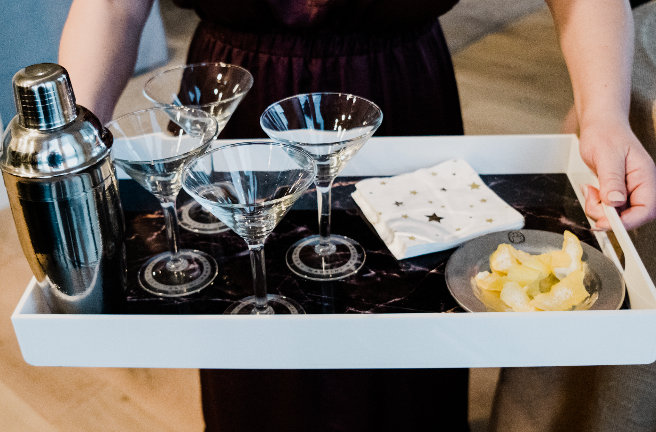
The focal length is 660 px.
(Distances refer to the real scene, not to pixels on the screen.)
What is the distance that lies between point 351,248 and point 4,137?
1.24 ft

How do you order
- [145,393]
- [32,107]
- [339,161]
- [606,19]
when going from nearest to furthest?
[32,107] < [339,161] < [606,19] < [145,393]

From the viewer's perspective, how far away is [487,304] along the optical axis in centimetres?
66

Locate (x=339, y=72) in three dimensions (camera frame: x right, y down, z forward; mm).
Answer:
(17, -218, 996)

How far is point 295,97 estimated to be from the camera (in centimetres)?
78

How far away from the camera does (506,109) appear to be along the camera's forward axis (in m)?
2.79

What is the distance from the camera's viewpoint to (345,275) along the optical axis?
2.33 ft

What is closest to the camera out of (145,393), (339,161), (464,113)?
(339,161)

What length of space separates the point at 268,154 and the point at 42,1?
1.58 metres

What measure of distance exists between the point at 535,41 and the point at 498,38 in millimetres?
191

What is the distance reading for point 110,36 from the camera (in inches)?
35.2

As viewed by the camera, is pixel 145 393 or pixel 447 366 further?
pixel 145 393

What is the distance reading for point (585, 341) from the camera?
601mm

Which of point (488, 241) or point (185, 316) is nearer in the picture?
point (185, 316)

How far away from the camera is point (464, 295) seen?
66 cm

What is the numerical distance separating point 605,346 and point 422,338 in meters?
0.17

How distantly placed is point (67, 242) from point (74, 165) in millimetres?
78

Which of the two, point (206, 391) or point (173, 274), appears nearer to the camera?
point (173, 274)

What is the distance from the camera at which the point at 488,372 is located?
59.4 inches

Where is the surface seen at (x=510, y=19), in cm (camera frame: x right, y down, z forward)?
(102, -110, 369)

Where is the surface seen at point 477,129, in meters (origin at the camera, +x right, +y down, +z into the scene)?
(0.60, -0.34, 2.62)

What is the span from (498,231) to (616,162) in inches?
5.9

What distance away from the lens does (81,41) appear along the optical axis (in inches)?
34.3
